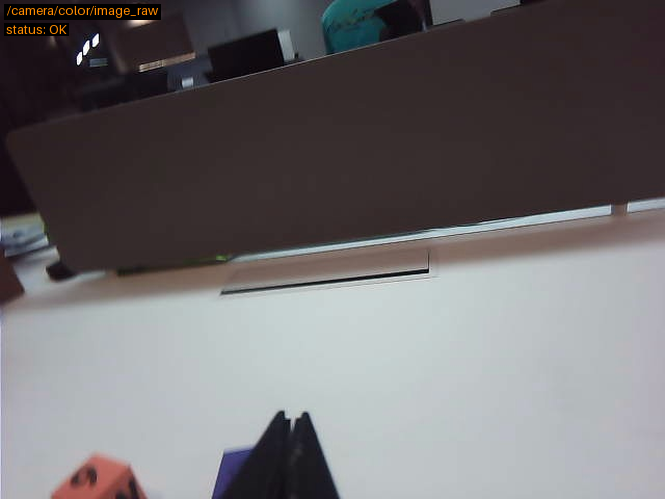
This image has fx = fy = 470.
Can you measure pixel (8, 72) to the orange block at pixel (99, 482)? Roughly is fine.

That's roughly 464 cm.

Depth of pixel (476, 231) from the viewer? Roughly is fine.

Pixel (476, 231) sits about 82 cm away.

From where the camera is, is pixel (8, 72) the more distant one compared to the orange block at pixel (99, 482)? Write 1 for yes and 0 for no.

1

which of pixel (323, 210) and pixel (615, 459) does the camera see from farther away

Probably pixel (323, 210).

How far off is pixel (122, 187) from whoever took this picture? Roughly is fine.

Pixel (122, 187) sits about 90 cm away.

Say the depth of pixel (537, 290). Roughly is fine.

About 62 cm from the camera.

